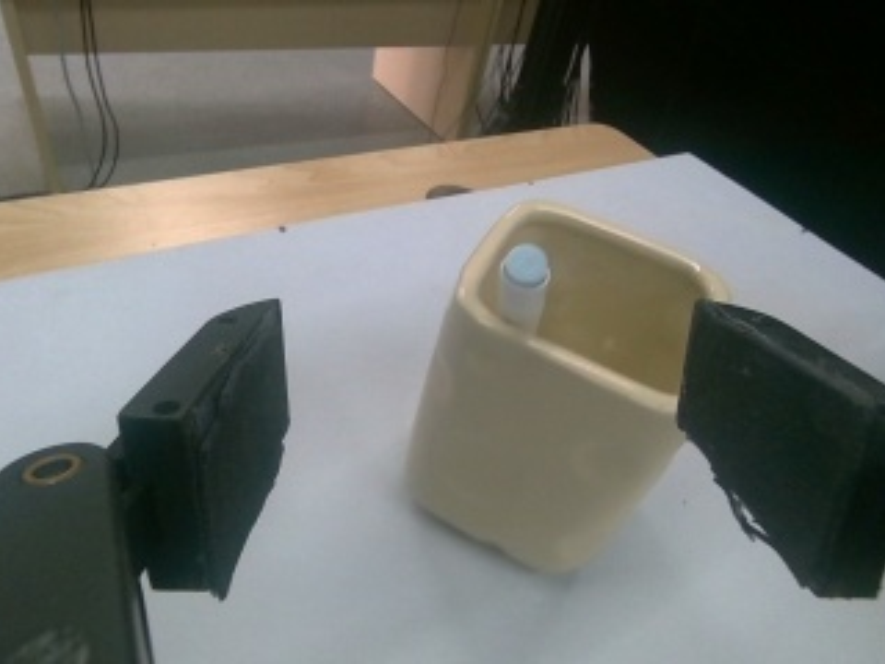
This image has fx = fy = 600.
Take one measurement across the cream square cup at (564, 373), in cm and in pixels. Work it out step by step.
Physical size: about 12.7 cm
Edges: (502, 550), (617, 227)
Size in the image = sqrt((617 - 502)^2 + (550 - 227)^2) = 343 px
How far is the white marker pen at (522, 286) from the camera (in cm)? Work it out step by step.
Physical size: about 1.1 cm
Edges: (501, 283), (545, 291)
Size in the image = sqrt((545 - 501)^2 + (291 - 283)^2) = 45 px
Distance from the camera = focal length * physical size / size in the image = 600 * 1.1 / 45 = 14.7 cm
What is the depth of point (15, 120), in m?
1.694
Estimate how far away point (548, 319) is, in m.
0.248
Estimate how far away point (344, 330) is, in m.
0.311
